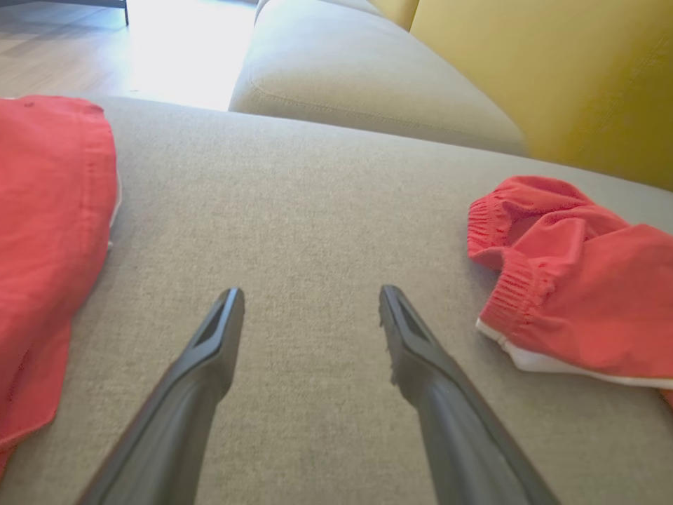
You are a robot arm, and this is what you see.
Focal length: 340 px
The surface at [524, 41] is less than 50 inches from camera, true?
yep
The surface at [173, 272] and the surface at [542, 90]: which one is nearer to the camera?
the surface at [173, 272]
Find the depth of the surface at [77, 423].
4.8 inches
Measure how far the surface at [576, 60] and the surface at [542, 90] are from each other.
3.0 inches
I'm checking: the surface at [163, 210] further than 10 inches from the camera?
nope
